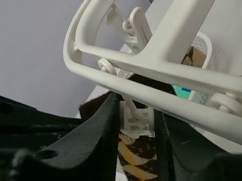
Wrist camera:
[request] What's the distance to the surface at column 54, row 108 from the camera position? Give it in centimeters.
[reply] The depth is 91.2 centimeters.
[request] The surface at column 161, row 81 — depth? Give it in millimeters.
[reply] Somewhere near 130 millimeters.
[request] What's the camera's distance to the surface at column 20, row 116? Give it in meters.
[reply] I'd estimate 0.208 meters.
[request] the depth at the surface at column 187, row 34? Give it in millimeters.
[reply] The surface at column 187, row 34 sits about 129 millimeters away.
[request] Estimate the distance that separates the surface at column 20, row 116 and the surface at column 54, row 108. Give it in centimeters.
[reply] roughly 71.6 centimeters
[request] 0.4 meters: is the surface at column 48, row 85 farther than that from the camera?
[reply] Yes
